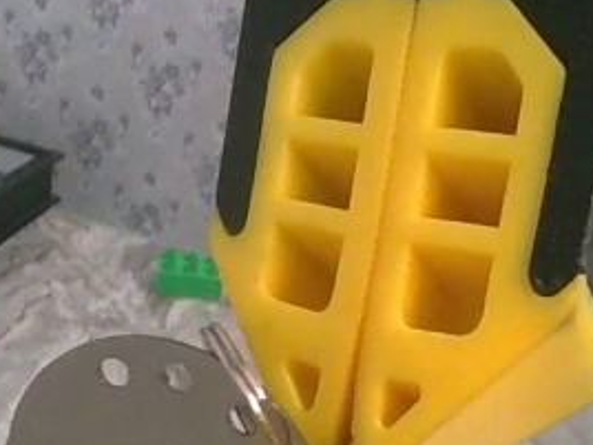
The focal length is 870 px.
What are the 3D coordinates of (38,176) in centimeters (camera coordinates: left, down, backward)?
(20.4, -3.7, -69.9)

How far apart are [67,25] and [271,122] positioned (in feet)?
2.22

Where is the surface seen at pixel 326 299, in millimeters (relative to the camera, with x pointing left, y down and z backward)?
(-4, 11, -120)

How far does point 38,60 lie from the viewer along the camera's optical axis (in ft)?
2.50

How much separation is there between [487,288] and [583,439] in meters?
0.52

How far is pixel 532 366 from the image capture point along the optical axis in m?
0.10

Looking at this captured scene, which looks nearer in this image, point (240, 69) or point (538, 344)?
point (538, 344)

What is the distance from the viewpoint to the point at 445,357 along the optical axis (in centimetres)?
10.0

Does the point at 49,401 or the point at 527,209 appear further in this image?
the point at 49,401

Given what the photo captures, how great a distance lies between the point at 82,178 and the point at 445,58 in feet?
2.38

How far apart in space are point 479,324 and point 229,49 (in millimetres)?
638

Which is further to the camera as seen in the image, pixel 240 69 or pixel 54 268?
pixel 54 268

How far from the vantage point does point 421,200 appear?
4.07 inches

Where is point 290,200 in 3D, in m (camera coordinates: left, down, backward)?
(0.001, -0.003, -0.112)

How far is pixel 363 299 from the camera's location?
106mm

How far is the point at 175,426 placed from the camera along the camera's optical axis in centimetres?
11.6

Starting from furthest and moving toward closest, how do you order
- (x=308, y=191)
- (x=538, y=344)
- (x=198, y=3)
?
(x=198, y=3) → (x=308, y=191) → (x=538, y=344)

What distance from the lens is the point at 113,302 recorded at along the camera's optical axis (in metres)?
0.61

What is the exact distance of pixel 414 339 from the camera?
0.10 metres

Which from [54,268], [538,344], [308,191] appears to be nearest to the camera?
[538,344]

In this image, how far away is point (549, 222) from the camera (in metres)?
0.09

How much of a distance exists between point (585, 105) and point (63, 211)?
66.5 cm

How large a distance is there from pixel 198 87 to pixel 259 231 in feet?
2.10
